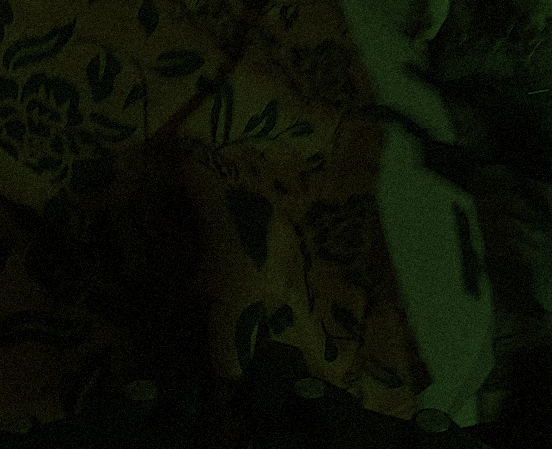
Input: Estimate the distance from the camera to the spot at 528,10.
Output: Roughly 630 mm.
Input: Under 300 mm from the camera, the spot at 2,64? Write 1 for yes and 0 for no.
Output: 1
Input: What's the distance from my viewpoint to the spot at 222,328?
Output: 99 mm, roughly.
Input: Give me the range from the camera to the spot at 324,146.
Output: Roughly 243 mm.
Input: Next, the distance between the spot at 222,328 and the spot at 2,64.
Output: 136 mm or so.
